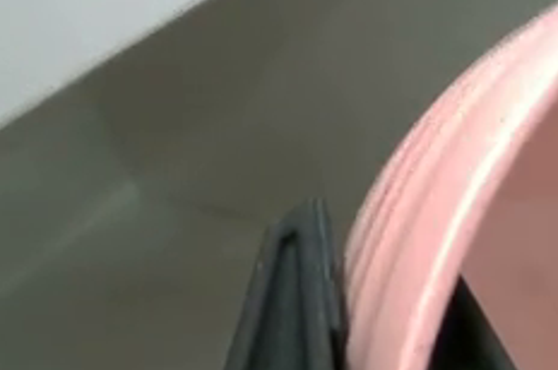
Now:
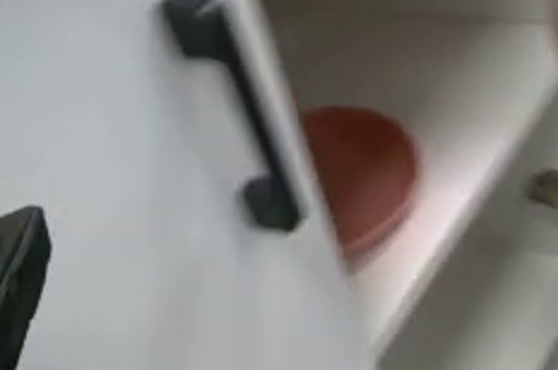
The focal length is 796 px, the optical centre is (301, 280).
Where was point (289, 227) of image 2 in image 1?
out of view
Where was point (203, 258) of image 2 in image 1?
out of view
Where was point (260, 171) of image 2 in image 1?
out of view
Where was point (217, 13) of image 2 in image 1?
out of view
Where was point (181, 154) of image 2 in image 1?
out of view
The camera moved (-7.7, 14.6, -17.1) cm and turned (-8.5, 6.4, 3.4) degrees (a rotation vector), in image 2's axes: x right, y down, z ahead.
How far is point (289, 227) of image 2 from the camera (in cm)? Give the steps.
Match in image 1: out of view, so can't triangulate
Estimated depth ≈ 29.2 cm
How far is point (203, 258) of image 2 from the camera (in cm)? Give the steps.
Match in image 1: out of view, so can't triangulate
Estimated depth ≈ 27.3 cm
